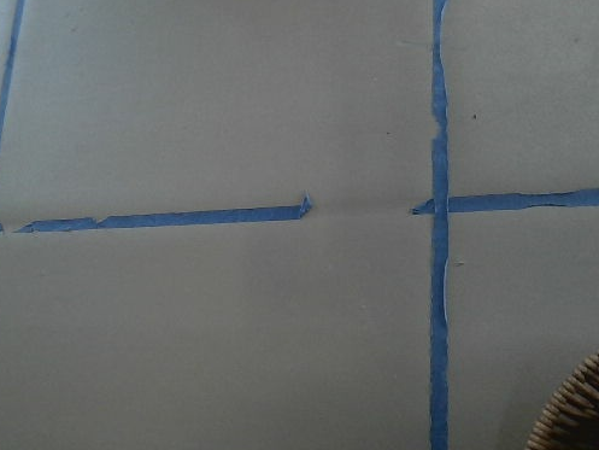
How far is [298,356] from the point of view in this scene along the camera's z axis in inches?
14.25

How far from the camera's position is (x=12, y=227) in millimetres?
475

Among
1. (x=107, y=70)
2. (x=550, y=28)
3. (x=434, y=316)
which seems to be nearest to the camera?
(x=434, y=316)

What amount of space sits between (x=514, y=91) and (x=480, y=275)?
11.9 centimetres

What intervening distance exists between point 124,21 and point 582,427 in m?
0.46

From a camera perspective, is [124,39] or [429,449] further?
[124,39]

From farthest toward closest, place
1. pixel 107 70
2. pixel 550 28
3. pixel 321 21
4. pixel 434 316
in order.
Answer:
pixel 107 70
pixel 321 21
pixel 550 28
pixel 434 316

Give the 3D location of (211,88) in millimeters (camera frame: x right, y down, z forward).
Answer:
(-70, -107, 441)

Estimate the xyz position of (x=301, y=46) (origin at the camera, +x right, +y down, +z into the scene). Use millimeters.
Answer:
(2, -133, 422)

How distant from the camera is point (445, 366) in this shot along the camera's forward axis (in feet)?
1.09

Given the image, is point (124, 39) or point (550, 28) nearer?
point (550, 28)

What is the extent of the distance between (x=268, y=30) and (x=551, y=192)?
9.39 inches

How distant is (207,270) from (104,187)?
0.410ft

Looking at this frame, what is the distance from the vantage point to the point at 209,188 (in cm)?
41.8

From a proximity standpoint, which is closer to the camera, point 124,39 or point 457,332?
point 457,332

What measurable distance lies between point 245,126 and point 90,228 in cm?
15.2

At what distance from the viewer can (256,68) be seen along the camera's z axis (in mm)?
431

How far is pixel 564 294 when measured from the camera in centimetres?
32.1

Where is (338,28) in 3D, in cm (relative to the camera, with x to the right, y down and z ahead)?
(2.8, -14.4, 41.6)

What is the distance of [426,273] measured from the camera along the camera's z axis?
1.145ft

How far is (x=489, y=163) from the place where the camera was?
1.161ft

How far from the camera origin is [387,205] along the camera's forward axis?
369 millimetres

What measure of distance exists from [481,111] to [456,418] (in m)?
0.19
